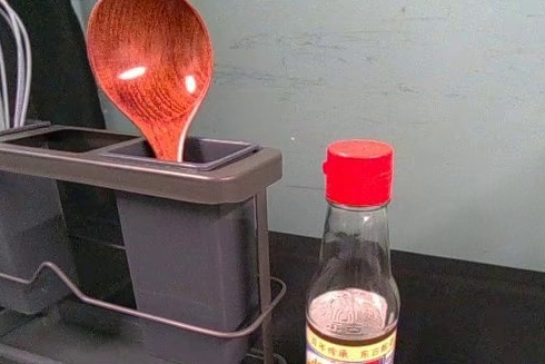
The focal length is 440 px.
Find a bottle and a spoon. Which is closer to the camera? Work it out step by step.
Bottle: at (354, 295), depth ≈ 19.7 cm
Spoon: at (150, 58), depth ≈ 22.6 cm
Compare the depths: 19.7 < 22.6
Closer to the camera: bottle
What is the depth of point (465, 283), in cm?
40.7
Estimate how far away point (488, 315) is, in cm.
36.4
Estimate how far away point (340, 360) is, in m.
0.205
